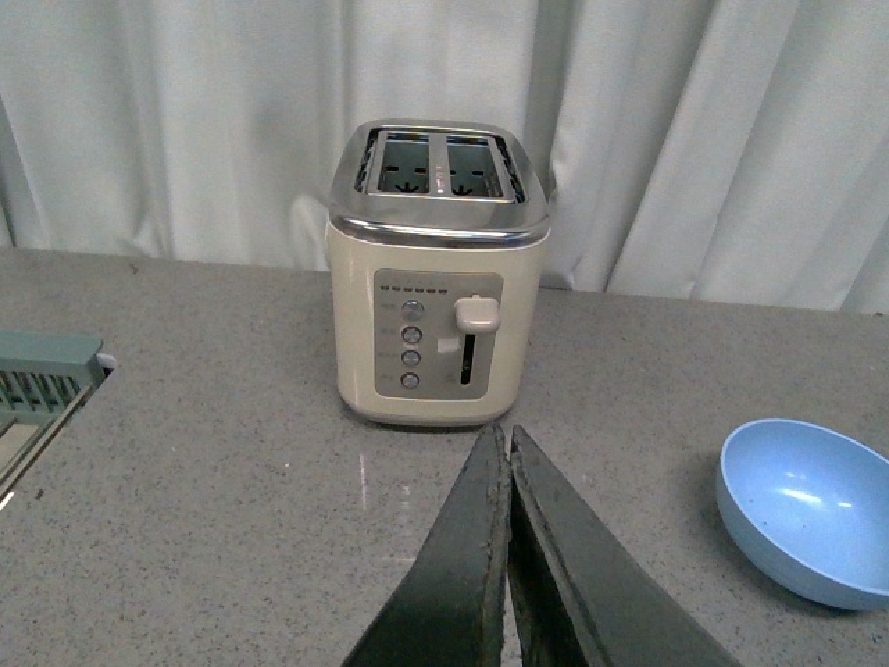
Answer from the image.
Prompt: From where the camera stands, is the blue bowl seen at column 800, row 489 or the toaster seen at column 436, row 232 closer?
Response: The toaster.

